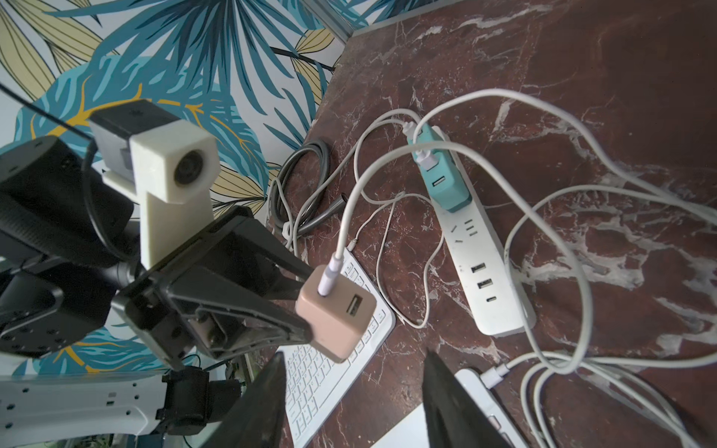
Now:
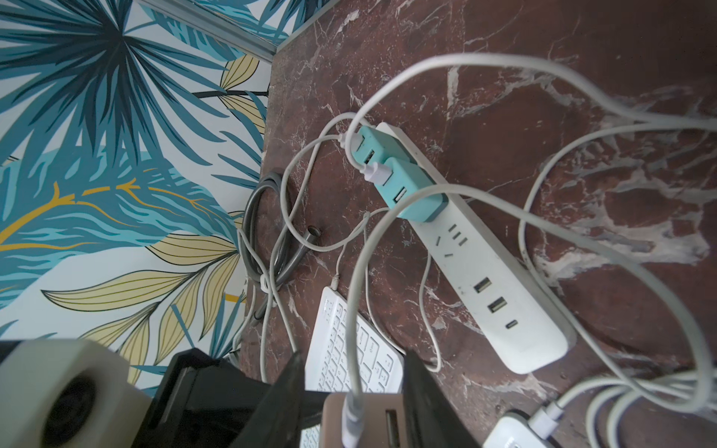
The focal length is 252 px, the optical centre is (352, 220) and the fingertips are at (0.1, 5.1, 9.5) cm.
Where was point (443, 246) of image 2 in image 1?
[456, 234]
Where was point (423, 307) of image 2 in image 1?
[425, 279]
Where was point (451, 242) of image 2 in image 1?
[464, 232]
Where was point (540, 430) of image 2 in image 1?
[487, 381]
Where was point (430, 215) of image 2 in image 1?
[454, 206]
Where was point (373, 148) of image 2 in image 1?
[428, 141]
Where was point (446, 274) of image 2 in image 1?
[452, 255]
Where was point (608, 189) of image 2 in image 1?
[592, 225]
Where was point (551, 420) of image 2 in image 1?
[497, 376]
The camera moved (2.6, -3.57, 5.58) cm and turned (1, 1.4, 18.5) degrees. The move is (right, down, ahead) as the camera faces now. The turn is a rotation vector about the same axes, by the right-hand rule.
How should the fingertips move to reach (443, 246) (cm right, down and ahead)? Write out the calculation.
In image 1: (456, 234)
Lens distortion: small
With the camera's turn undone = (456, 234) rotated by (-1, -1.4, -18.5) degrees = (449, 206)
Parallax in y = 206 - 246 = -40 px
Pixels from centre = 206 - 220 = -14 px
Depth = (focal length × move down - pixels from centre × move ahead) / parallax = (252 × (-3.57) - (-14) × 5.58) / (-40) = (-899.64 - (-78.12)) / (-40) = -821.52 / (-40) = 20.5 cm
Right of the camera = (x - centre x) × depth / focal length = (443 - 352) × 20.5 / 252 = 7.4 cm
Down from the camera = (y - centre y) × depth / focal length = (246 - 220) × 20.5 / 252 = 2.1 cm
From the fingertips = (right, down, depth) - fingertips = (7.4, 2.1, 20.5) - (0.1, 5.1, 9.5) = (7.3, -3.0, 11.0) cm
Between the fingers? no
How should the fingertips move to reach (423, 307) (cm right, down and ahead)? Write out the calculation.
In image 1: (425, 279)
Lens distortion: small
With the camera's turn undone = (425, 279) rotated by (-1, -1.4, -18.5) degrees = (434, 258)
Parallax in y = 258 - 307 = -49 px
Pixels from centre = 258 - 220 = 38 px
Depth = (focal length × move down - pixels from centre × move ahead) / parallax = (252 × (-3.57) - 38 × 5.58) / (-49) = (-899.64 - 212.04) / (-49) = -1111.68 / (-49) = 22.7 cm
Right of the camera ≈ 6.4 cm
Down from the camera ≈ 7.3 cm
From the fingertips = (right, down, depth) - fingertips = (6.4, 7.3, 22.7) - (0.1, 5.1, 9.5) = (6.3, 2.2, 13.2) cm
Between the fingers? no
